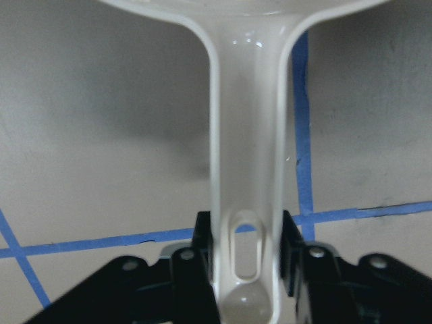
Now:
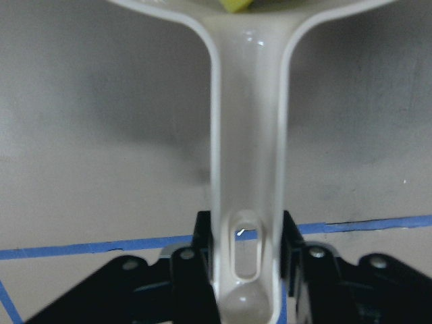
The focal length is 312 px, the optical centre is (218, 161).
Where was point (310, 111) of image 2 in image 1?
[341, 95]
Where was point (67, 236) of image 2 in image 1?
[100, 229]
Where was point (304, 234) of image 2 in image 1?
[335, 220]
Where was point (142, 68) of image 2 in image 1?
[171, 59]
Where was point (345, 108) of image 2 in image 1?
[378, 91]
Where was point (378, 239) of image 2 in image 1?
[411, 223]
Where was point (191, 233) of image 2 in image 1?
hidden
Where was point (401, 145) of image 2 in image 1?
out of view
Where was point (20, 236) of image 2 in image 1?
[54, 231]
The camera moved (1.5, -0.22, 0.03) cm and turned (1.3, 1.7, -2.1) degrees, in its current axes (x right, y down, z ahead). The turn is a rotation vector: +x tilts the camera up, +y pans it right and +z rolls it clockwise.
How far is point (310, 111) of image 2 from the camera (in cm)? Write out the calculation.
Same point in image 1: (341, 95)
Lens distortion: small
Without the rotation = (341, 95) rotated by (-1.3, -1.7, 2.1) degrees = (332, 107)
Disparity in x = 332 - 310 = 22 px
Pixels from centre = 332 - 218 = 114 px
Depth = (focal length × move right - pixels from centre × move ahead) / disparity = (312 × 1.5 - 114 × 0.03) / 22 = (468 - 3.42) / 22 = 464.58 / 22 = 21.1 cm
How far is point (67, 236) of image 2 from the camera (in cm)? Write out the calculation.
Same point in image 1: (100, 229)
Lens distortion: small
Without the rotation = (100, 229) rotated by (-1.3, -1.7, 2.1) degrees = (86, 233)
Disparity in x = 86 - 67 = 19 px
Pixels from centre = 86 - 218 = -132 px
Depth = (focal length × move right - pixels from centre × move ahead) / disparity = (312 × 1.5 - (-132) × 0.03) / 19 = (468 - (-3.96)) / 19 = 471.96 / 19 = 24.8 cm
